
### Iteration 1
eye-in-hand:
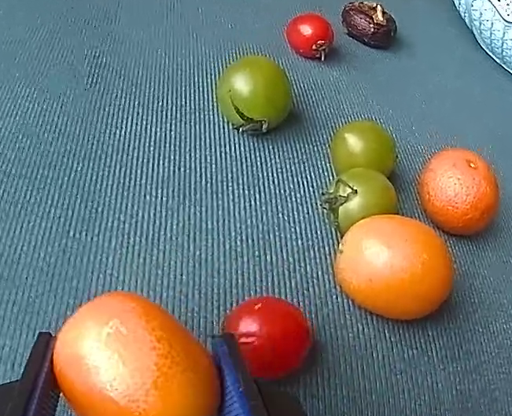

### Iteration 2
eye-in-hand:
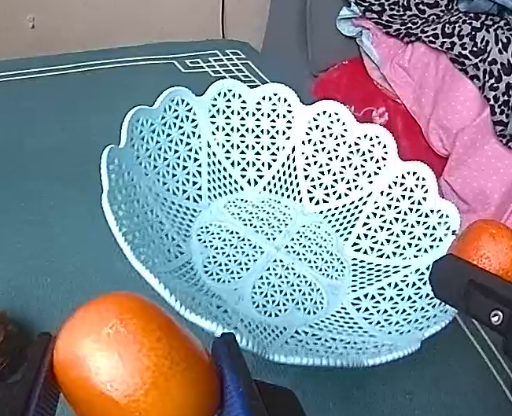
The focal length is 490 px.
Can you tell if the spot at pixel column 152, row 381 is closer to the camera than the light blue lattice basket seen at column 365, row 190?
Yep
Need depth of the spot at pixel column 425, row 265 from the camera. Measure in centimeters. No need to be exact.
29
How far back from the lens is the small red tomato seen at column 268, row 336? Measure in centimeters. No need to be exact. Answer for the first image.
14
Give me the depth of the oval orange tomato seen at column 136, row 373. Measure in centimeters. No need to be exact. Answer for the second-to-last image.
9
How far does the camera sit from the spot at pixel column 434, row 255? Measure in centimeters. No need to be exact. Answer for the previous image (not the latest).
16
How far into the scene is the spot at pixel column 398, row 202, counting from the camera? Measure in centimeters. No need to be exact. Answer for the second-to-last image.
22
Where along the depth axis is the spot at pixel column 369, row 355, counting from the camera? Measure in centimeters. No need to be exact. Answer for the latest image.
21
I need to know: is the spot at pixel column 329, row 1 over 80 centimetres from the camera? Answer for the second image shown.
Yep
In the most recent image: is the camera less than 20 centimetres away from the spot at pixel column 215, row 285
Nope
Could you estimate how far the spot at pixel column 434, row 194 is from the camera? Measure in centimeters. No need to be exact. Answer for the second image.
31
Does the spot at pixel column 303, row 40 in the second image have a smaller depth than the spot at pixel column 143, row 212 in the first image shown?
Nope
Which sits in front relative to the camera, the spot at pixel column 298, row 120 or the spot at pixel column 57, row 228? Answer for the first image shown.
spot at pixel column 57, row 228
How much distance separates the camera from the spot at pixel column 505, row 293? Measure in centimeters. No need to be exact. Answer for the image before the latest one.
20
